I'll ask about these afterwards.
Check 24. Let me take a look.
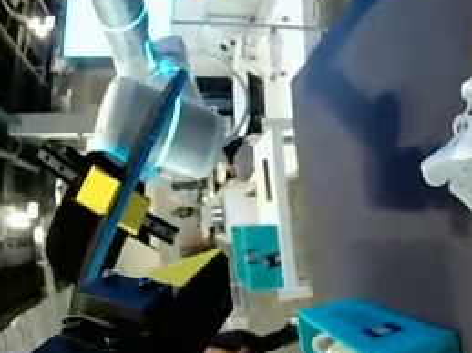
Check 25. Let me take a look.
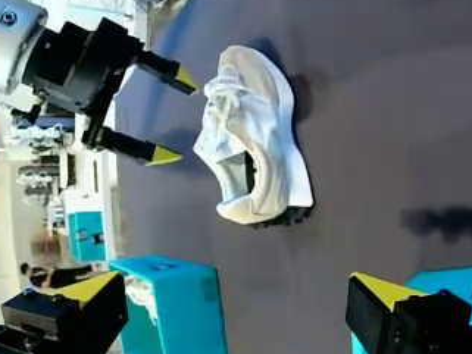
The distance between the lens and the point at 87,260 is 152.1 cm.
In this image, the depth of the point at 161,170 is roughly 81.6 cm.
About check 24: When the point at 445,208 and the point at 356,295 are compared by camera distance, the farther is the point at 356,295.
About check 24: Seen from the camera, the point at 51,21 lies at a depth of 685.4 cm.
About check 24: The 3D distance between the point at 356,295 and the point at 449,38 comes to 58.9 cm.
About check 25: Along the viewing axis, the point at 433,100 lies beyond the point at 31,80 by 4.0 cm.
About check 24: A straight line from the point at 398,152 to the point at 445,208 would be 14.5 cm long.
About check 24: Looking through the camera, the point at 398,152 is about 58.7 cm away.
